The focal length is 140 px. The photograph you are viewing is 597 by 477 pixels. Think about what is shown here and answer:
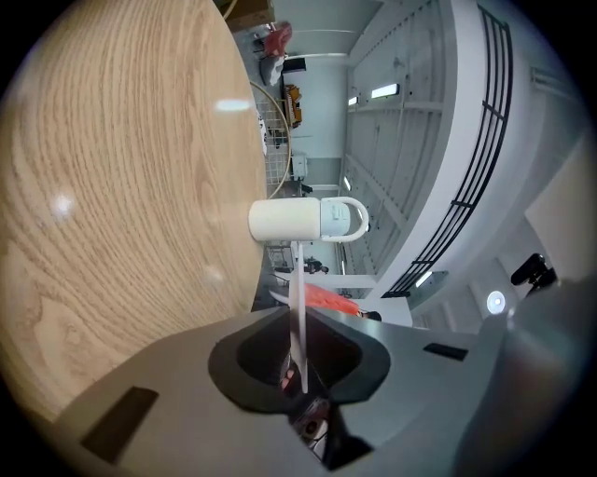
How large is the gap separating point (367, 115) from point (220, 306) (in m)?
5.043

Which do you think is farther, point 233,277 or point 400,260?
point 400,260

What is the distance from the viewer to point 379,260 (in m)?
3.072

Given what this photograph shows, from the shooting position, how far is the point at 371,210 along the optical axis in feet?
11.492

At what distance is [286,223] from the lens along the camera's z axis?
22.3 centimetres

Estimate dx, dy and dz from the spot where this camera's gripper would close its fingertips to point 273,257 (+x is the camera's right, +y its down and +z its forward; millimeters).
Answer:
(-483, 357, 2837)

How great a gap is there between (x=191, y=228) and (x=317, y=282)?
308.3 centimetres

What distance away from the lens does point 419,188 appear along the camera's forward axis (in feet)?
5.652

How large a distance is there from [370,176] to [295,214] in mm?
4161

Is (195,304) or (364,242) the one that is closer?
(195,304)

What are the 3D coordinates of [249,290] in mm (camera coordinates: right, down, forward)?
(-83, 92, 235)

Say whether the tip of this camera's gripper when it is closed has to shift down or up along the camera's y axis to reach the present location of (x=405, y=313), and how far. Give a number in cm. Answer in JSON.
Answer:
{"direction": "down", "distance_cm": 194.4}

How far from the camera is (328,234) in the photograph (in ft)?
0.748

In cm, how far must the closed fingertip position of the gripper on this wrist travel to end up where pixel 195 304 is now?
11.0

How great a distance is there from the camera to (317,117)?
4488mm

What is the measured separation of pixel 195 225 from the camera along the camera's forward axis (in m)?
0.123

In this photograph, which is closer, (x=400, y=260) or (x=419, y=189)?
(x=419, y=189)

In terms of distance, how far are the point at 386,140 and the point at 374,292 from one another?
352.9cm

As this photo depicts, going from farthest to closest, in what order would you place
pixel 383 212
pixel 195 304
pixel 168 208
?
pixel 383 212 > pixel 195 304 > pixel 168 208

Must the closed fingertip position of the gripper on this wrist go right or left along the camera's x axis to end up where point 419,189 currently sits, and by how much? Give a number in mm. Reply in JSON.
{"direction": "right", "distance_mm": 1915}

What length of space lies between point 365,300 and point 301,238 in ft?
12.664

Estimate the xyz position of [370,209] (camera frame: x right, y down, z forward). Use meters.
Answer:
(2.031, -0.797, 3.533)

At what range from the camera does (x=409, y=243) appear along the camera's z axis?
1869mm

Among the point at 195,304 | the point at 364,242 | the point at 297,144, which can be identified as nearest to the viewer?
the point at 195,304

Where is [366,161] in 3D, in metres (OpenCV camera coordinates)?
(2.086, -2.295, 3.647)

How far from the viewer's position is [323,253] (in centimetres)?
535.4

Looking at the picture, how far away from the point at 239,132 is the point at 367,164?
4538 mm
